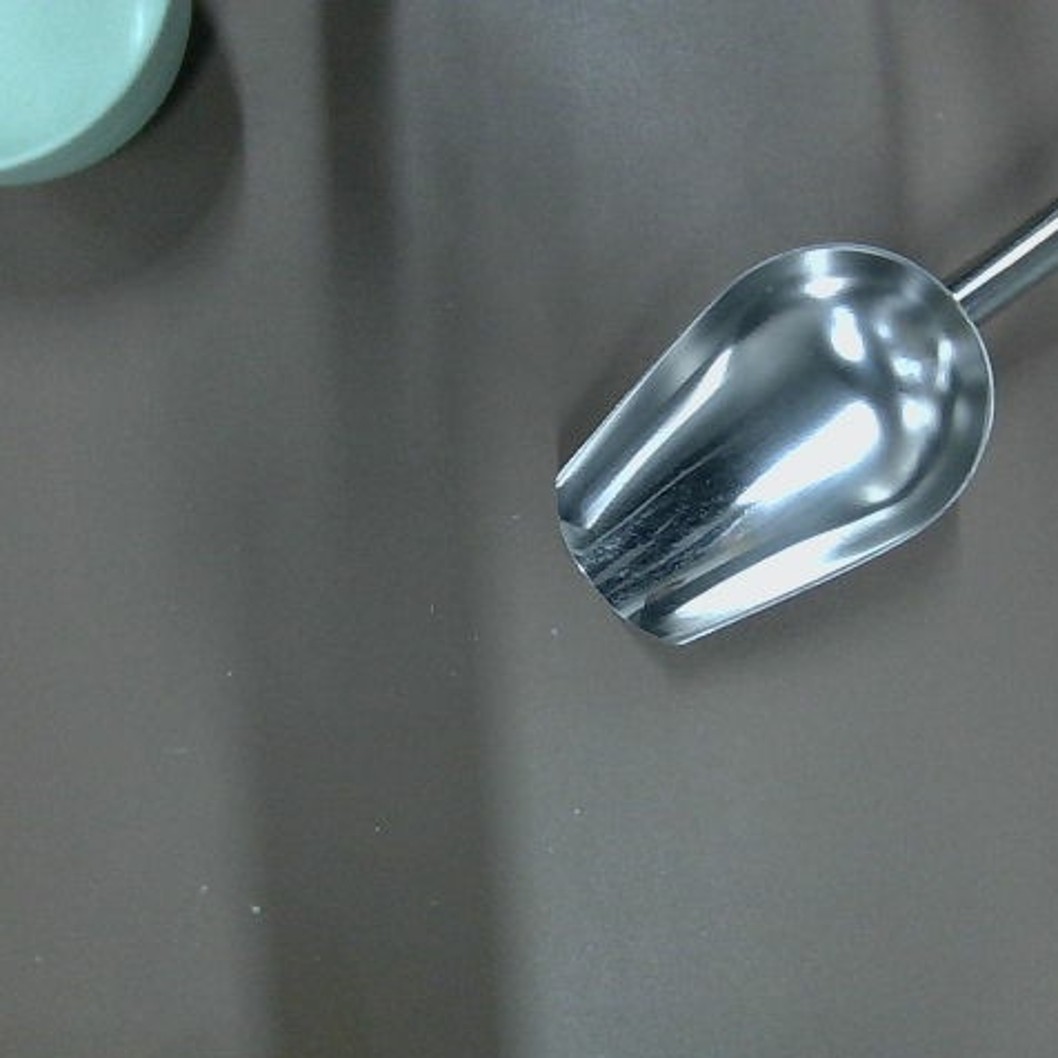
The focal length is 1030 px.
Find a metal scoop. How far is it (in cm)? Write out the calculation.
Location: (807, 427)
Edges: (854, 245), (970, 477)
Size in the image = sqrt((970 - 854)**2 + (477 - 245)**2) = 259 px
True size ~ 8.0 cm
Distance = focal length * true size / size in the image = 1030 * 8.0 / 259 = 31.8 cm
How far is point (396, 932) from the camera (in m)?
0.360
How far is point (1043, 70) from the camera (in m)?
0.357
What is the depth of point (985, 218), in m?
0.358
